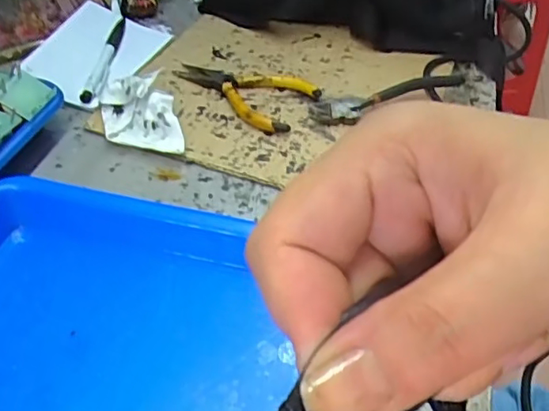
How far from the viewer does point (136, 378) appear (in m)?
0.294

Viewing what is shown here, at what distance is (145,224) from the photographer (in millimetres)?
344

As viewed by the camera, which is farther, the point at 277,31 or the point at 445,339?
the point at 277,31

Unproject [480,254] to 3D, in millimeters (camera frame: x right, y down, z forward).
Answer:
(42, 10, 118)

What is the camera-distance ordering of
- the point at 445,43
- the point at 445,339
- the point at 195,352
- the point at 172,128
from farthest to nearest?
1. the point at 445,43
2. the point at 172,128
3. the point at 195,352
4. the point at 445,339

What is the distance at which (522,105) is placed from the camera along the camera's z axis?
1429mm

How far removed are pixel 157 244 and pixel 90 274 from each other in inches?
1.71

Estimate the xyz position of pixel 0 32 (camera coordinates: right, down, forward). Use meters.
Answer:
(-0.261, -0.164, 0.525)

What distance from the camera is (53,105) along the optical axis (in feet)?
1.403

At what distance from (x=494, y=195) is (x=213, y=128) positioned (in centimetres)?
33.7

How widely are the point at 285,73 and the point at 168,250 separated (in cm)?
22.7

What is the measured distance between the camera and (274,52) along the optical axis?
0.526 meters

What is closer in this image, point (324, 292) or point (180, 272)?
point (324, 292)

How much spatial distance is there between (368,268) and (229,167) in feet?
0.938

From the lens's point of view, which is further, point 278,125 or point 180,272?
point 278,125

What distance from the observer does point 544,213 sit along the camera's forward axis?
12.0 centimetres

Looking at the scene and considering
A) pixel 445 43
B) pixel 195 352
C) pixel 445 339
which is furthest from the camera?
pixel 445 43

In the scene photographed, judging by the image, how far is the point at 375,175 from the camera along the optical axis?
0.419 ft

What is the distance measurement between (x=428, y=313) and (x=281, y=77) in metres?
0.400

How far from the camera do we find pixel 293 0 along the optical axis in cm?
53.4

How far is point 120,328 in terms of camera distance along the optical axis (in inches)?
12.29

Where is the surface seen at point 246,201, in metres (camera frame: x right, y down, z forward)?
(-0.020, -0.002, 0.391)

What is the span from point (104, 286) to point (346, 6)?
350 millimetres
